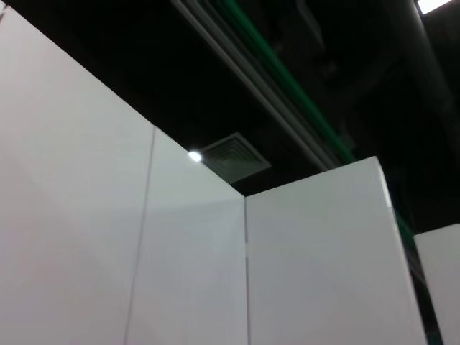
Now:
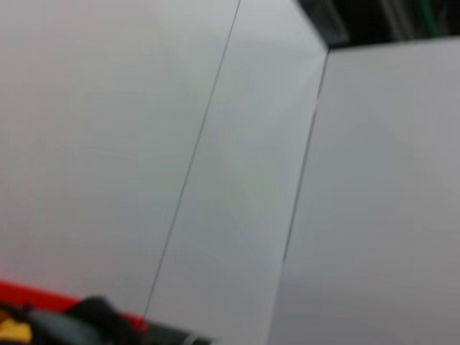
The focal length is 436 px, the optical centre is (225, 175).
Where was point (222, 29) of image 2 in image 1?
[135, 213]
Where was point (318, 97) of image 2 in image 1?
[248, 240]
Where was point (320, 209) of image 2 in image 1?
out of view
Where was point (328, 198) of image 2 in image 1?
out of view
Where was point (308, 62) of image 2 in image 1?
[229, 212]
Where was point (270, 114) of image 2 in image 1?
[203, 275]
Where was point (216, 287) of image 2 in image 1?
out of view
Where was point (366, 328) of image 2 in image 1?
out of view
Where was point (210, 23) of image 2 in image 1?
[121, 211]
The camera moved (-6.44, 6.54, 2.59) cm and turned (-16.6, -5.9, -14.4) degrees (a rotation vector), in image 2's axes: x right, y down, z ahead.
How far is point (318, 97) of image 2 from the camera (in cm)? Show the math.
In image 1: (248, 240)
Lens distortion: small
Without the rotation = (248, 240) rotated by (16.6, 5.9, 14.4) degrees = (292, 123)
Parallax in x = 292 - 318 = -26 px
Pixels from centre = 292 - 225 = 67 px
Depth = (focal length * move right - pixels from centre * move ahead) / parallax = (436 * (-6.44) - 67 * 2.59) / (-26) = (-2807.84 - 173.53) / (-26) = -2981.37 / (-26) = 114.7 cm
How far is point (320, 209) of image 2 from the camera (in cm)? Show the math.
In image 1: out of view, so can't triangulate
Depth by eye ≈ 100.3 cm
